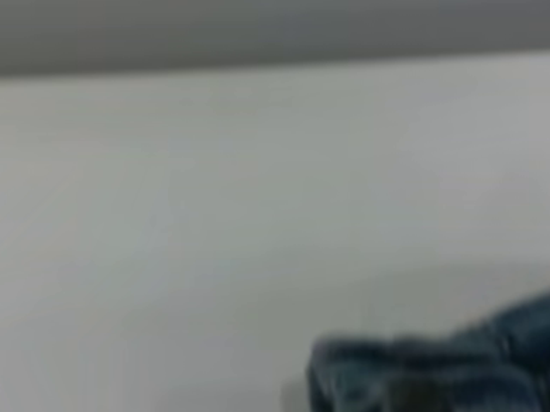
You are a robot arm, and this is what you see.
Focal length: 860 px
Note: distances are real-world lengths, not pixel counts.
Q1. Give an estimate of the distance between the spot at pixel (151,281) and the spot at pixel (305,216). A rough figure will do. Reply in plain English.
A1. Estimated: 2 inches.

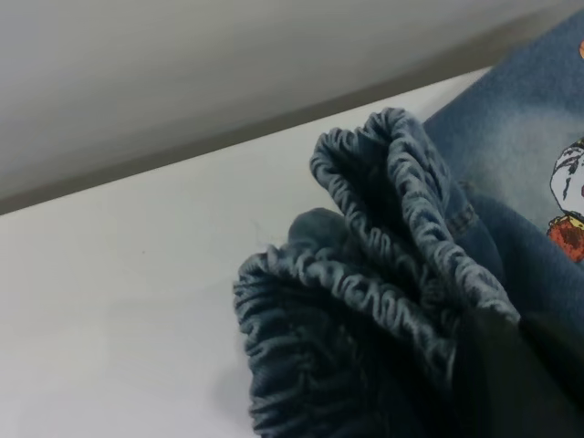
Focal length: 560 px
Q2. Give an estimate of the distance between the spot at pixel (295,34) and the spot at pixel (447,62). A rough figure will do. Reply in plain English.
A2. Estimated: 6 inches.

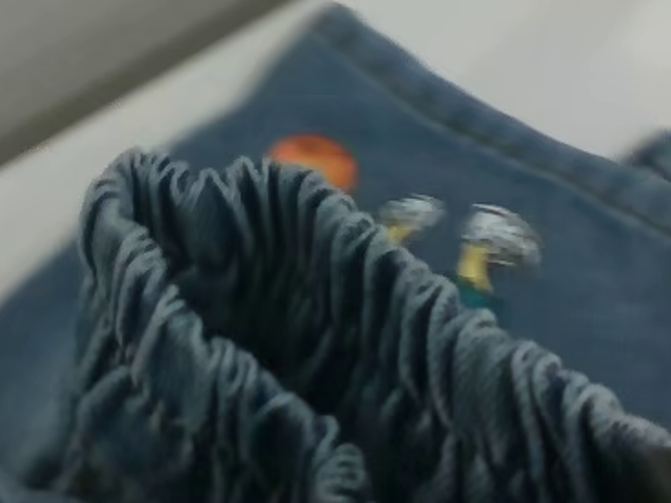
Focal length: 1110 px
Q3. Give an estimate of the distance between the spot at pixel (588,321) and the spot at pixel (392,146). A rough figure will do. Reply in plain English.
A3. Estimated: 4 inches.

